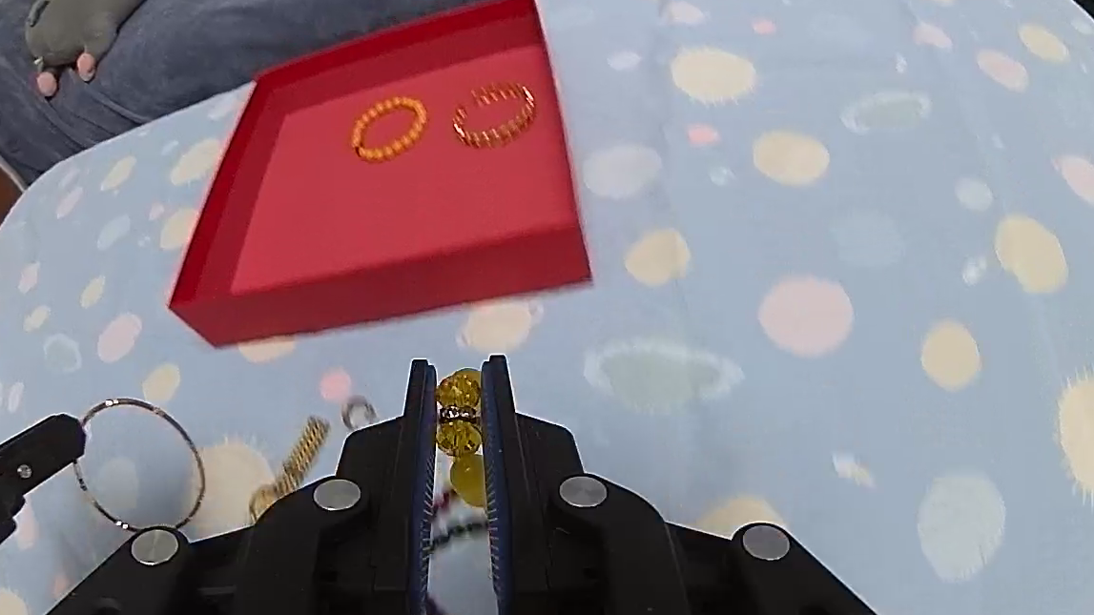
The red tray at column 311, row 235 is fixed in place; which horizontal direction should the blue spotted cloth at column 898, row 305 be shifted to reach it? Answer: left
Is the red tray at column 311, row 235 narrow enough to grasp if the fingers open to 30 centimetres? Answer: yep
Seen from the camera, does the blue spotted cloth at column 898, row 305 have to move closer or farther to get over to the red tray at column 311, row 235? Answer: farther
